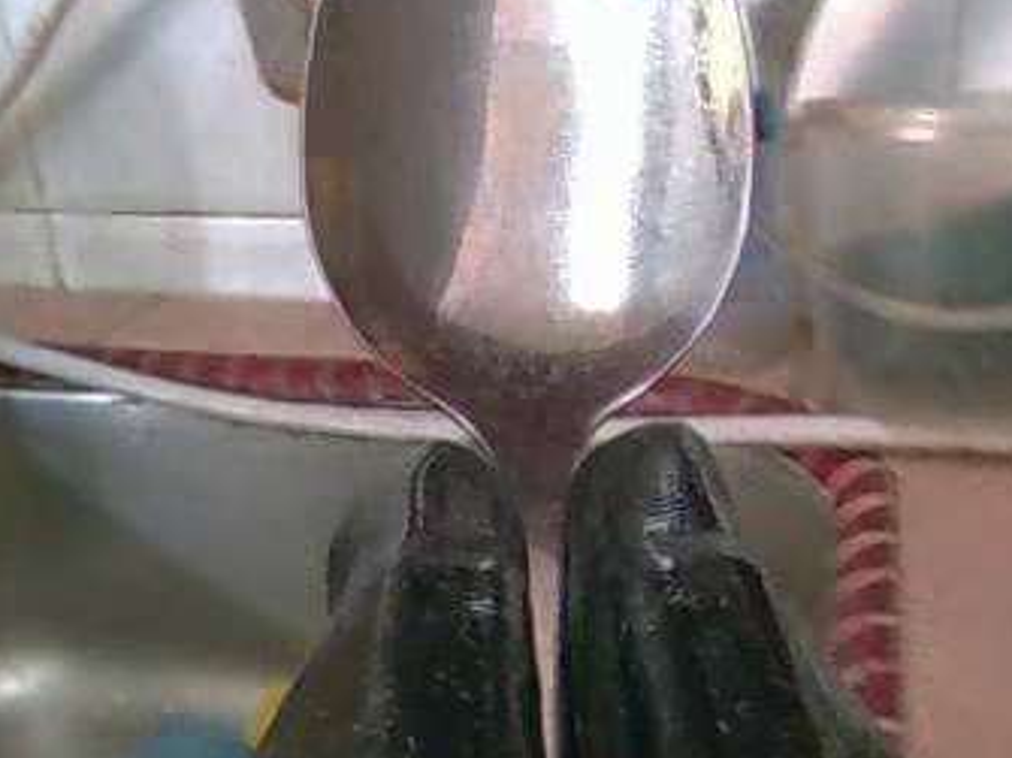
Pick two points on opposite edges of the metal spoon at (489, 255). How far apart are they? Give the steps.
Physical size ~ 3.9 cm
Endpoints: (318, 255), (735, 255)
Apparent size = 735 - 318 = 417 px
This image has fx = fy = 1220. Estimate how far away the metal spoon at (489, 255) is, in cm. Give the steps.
Depth = focal length * physical size / apparent size = 1220 * 3.9 / 417 = 11.4 cm
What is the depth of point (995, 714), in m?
0.253
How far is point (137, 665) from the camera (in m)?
0.511
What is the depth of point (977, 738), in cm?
24.7
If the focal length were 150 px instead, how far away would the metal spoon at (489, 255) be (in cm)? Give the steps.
Depth = focal length * physical size / apparent size = 150 * 3.9 / 417 = 1.4 cm
